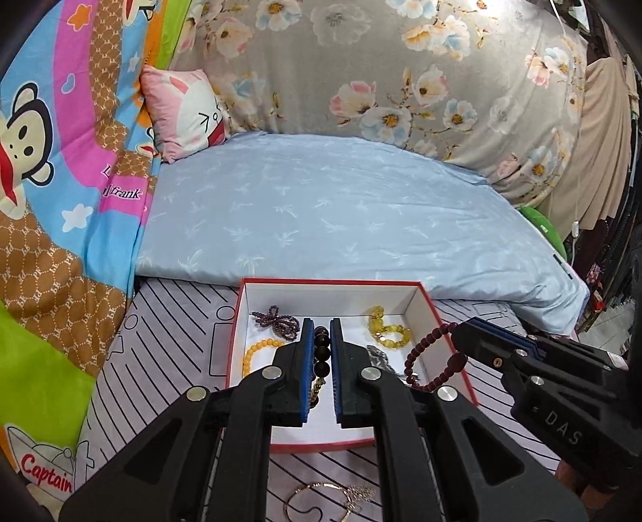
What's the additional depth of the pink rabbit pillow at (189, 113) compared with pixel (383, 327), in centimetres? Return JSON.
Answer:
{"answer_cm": 29.0}
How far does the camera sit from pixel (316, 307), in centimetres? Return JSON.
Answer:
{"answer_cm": 31.1}
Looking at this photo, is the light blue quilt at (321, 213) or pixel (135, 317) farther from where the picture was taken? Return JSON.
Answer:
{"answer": "light blue quilt at (321, 213)"}
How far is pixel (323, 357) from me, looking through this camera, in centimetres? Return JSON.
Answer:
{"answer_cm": 11.4}
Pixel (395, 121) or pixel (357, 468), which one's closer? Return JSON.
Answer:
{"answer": "pixel (357, 468)"}
